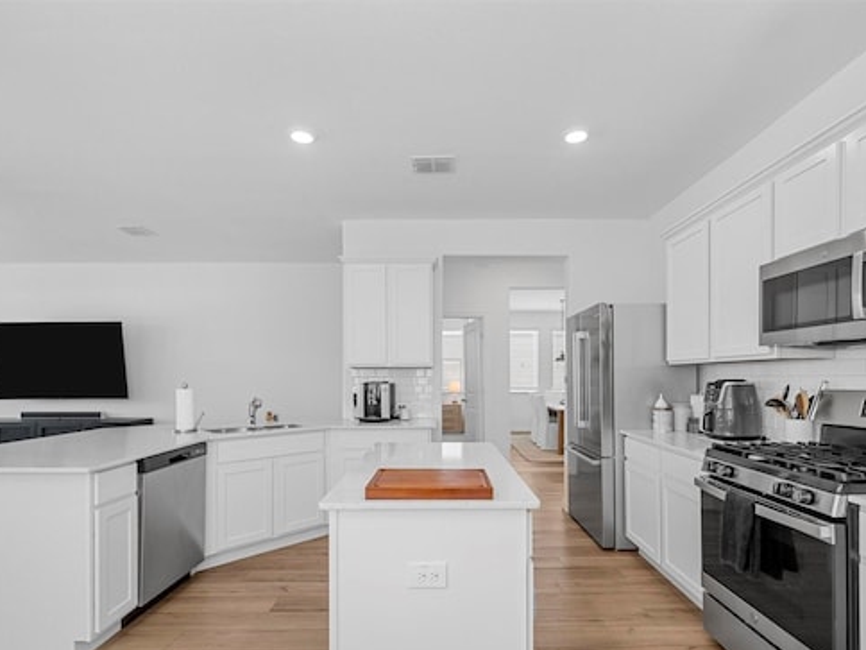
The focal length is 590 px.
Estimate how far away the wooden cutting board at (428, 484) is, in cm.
184.0
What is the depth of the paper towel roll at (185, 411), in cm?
401.6
